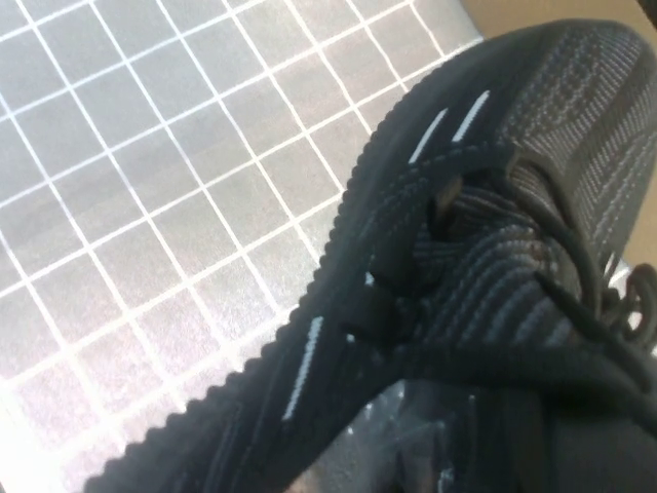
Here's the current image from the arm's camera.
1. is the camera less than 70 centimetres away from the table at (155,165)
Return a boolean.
true
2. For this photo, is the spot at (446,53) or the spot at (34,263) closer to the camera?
the spot at (34,263)
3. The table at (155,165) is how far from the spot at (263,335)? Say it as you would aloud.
thirteen centimetres
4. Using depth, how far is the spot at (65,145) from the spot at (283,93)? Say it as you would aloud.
fourteen centimetres
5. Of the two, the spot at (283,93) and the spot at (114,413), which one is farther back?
the spot at (283,93)
